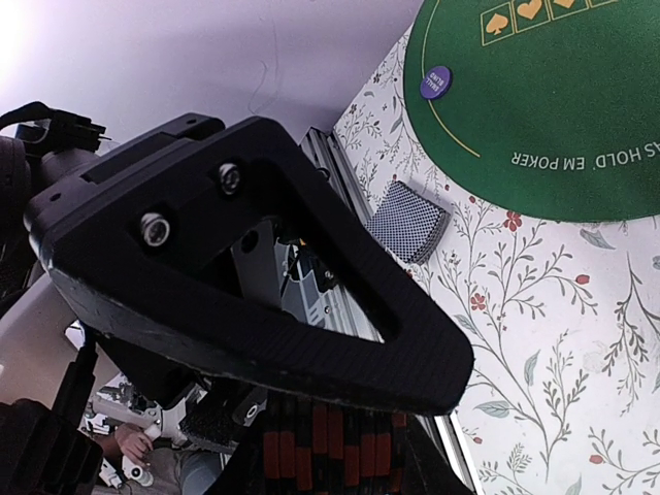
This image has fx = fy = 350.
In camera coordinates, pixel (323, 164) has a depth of 55.8 cm.
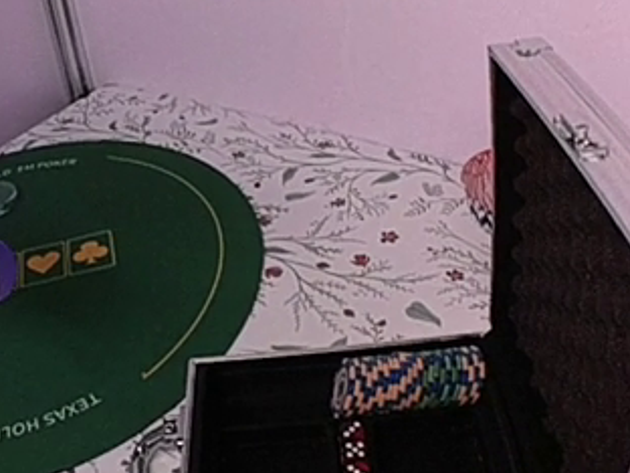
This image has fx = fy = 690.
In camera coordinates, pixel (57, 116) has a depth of 84.8 cm.
